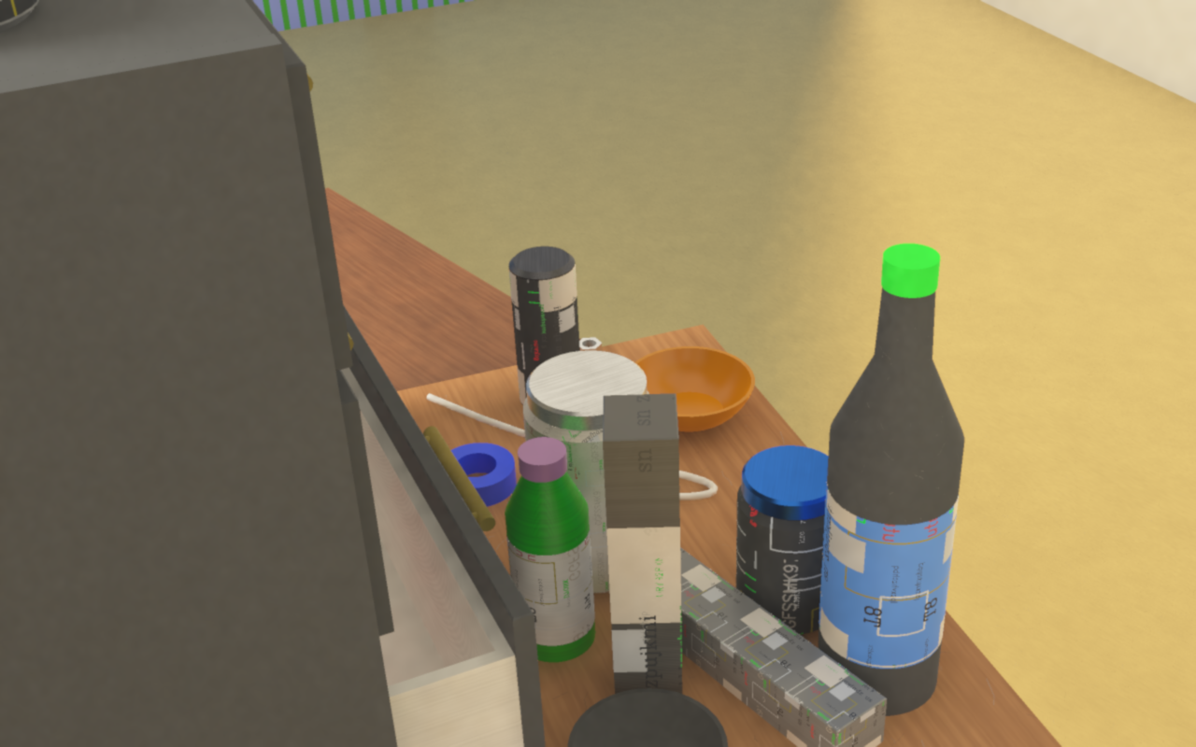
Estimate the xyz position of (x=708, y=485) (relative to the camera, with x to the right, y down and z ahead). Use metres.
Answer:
(0.084, 0.085, 1.088)

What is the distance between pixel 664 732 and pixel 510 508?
0.167m

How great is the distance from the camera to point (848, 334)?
106.14 inches

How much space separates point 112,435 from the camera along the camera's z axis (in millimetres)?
578

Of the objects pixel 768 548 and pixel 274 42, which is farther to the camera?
pixel 768 548

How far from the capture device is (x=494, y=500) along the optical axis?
108.3 cm

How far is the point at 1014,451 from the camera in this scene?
2.357 meters

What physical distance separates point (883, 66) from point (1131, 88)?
0.640 metres

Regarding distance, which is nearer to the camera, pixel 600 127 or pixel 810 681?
pixel 810 681

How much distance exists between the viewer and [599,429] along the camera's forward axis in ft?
3.011

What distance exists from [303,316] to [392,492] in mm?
360

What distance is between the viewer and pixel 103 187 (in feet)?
1.734

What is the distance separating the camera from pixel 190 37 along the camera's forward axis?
54.2cm

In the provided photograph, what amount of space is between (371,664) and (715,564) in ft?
1.231

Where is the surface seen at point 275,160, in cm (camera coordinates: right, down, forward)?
(-12.5, -8.2, 55.1)

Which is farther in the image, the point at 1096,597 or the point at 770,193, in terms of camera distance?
the point at 770,193

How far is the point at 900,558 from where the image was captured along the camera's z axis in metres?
0.818

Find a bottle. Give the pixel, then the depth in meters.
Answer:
(551, 551), 0.888 meters
